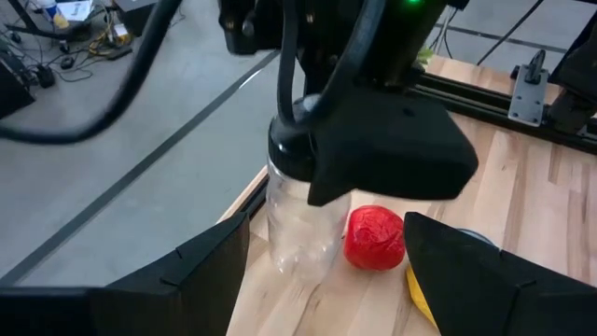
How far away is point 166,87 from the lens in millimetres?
2151

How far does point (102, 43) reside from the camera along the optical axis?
2566 millimetres

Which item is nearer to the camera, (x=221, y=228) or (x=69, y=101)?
(x=221, y=228)

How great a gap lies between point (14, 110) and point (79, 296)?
112.29 inches

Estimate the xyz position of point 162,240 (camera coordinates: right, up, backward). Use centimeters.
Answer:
(-63.5, -31.7, -137.8)

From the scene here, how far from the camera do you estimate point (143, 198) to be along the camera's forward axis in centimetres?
153.6

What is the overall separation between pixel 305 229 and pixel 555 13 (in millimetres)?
3399

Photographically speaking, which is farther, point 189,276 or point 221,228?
point 221,228

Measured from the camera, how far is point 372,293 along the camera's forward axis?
1.214ft

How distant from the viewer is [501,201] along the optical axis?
0.447m

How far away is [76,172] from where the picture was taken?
1679 millimetres

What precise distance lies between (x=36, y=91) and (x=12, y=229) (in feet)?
4.102

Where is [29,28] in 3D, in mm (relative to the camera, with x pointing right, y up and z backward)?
(-2268, 1190, -2496)

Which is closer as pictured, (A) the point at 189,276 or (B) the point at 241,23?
(A) the point at 189,276

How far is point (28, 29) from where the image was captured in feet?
8.187

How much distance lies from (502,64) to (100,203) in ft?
8.860

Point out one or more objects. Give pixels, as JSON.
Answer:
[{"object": "clear bottle", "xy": [300, 219]}]

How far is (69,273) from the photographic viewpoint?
1.299 m
